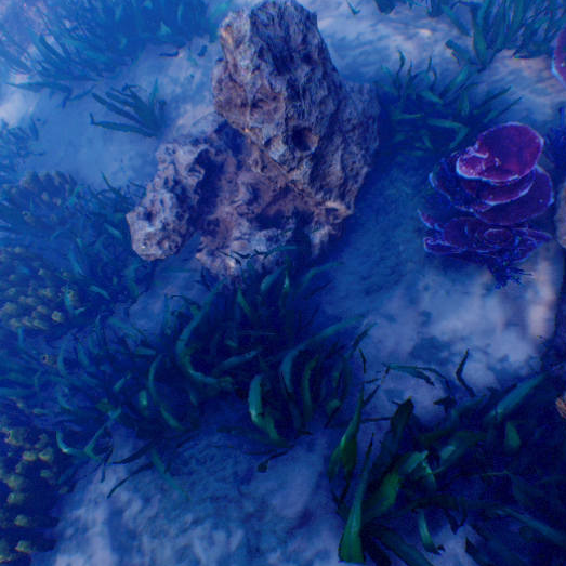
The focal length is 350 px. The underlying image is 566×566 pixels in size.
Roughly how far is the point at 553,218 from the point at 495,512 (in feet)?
10.4

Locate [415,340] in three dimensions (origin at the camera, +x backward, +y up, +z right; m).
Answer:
(-4.32, -0.72, 1.66)

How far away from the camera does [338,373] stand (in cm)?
372

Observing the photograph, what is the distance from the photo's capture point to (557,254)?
400cm

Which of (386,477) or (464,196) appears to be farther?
(464,196)

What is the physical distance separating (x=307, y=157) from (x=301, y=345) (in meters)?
2.14

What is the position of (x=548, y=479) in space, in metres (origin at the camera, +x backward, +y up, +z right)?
(-2.79, -1.63, 2.19)

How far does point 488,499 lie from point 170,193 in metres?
4.94

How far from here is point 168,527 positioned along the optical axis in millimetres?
3232

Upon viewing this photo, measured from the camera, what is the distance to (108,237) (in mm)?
6013

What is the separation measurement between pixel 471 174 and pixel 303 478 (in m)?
3.62

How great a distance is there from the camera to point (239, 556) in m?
2.85

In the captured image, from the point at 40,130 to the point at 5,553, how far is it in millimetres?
7752

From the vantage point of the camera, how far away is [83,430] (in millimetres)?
4510

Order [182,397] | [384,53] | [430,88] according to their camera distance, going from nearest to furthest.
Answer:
[182,397]
[430,88]
[384,53]

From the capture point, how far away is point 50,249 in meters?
6.26

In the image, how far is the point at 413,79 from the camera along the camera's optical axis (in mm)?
4900

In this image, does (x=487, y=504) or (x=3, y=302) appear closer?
(x=487, y=504)

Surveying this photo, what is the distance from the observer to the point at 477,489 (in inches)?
125

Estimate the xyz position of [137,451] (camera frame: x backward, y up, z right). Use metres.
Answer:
(-3.75, -1.85, -1.58)

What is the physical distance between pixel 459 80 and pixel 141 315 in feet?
18.6

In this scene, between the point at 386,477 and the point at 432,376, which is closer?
the point at 386,477

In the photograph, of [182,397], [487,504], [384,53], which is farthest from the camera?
[384,53]
